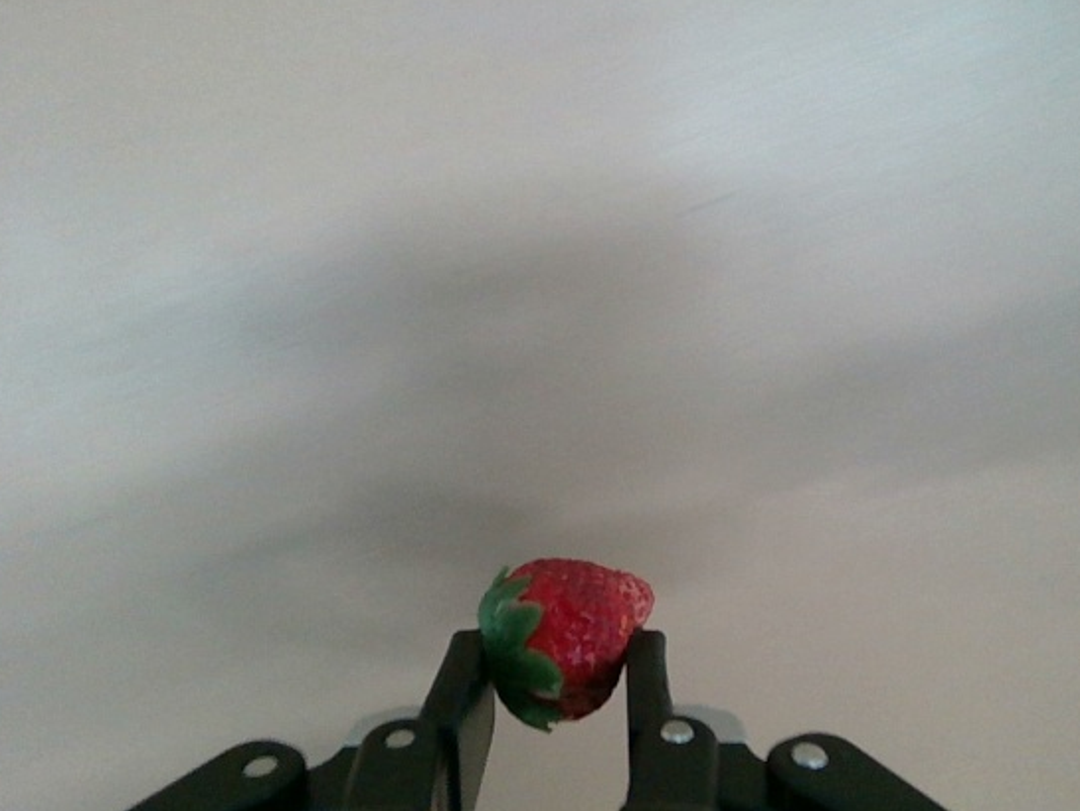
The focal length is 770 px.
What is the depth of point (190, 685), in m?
0.276
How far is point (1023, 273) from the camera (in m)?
0.220
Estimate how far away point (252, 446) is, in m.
0.249
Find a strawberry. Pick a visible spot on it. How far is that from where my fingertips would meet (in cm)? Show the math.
Where the fingertips would meet: pixel (557, 669), depth ≈ 16.4 cm
Strawberry: pixel (560, 639), depth ≈ 14.2 cm
Forward = object depth − fingertip depth = 14.2 − 16.4 = -2.2 cm
Right of the fingertips ≈ 0.2 cm
Down from the fingertips ≈ -1.4 cm
Total distance = √(forward² + right² + down²) = √((-2.2)² + 0.2² + (-1.4)²) = 2.6 cm
